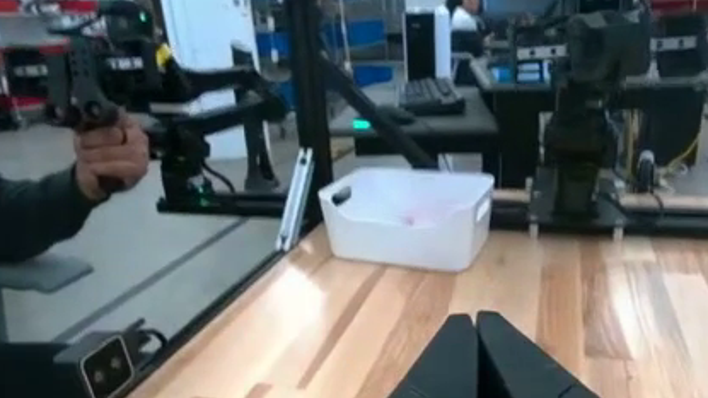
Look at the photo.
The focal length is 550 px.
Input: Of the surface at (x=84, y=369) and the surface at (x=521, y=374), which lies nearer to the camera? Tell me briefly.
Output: Closer: the surface at (x=521, y=374)
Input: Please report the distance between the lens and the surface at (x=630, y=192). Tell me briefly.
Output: Roughly 33 inches.
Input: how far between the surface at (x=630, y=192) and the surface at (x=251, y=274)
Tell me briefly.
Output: 23 inches
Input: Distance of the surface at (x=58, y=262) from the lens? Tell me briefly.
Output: It's 33 inches away.
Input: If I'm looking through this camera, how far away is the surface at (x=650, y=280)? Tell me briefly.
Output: About 22 inches from the camera.
